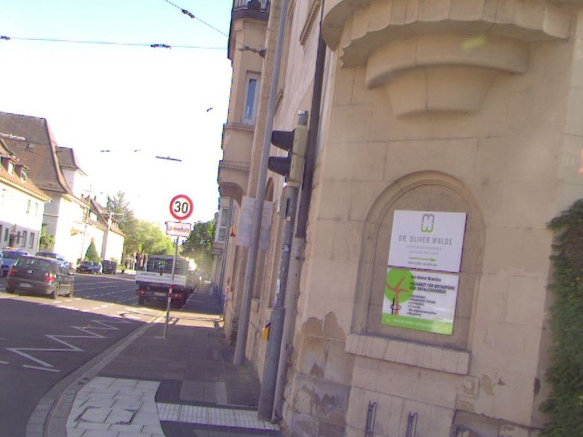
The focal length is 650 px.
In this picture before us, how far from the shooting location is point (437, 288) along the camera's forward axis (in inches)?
228

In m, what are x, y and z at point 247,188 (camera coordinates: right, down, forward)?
(-1.08, -0.69, 16.15)

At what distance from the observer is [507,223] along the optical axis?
5.39 m

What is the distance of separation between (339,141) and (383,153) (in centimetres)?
50

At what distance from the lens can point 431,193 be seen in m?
5.97

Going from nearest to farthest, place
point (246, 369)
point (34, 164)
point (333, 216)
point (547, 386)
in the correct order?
point (547, 386), point (333, 216), point (246, 369), point (34, 164)

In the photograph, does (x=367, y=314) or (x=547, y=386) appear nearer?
(x=547, y=386)

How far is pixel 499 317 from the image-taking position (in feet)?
17.4

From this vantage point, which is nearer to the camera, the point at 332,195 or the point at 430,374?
the point at 430,374

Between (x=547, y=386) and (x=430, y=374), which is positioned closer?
(x=547, y=386)

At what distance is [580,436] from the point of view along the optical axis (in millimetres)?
4488

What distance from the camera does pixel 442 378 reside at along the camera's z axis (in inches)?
217

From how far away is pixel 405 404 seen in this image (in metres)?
5.59

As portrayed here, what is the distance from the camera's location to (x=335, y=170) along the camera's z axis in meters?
6.48

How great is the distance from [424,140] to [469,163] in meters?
0.47

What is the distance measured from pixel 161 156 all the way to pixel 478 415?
1495 inches

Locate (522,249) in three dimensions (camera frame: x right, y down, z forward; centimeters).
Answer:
(185, 25, 530)

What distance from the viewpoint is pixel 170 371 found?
993cm

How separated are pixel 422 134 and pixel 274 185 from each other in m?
6.34

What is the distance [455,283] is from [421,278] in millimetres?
307

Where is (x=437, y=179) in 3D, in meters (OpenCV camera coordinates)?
(1.29, -0.33, 5.89)

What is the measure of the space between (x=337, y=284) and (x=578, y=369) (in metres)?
2.33

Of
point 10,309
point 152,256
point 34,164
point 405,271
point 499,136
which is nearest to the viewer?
point 499,136
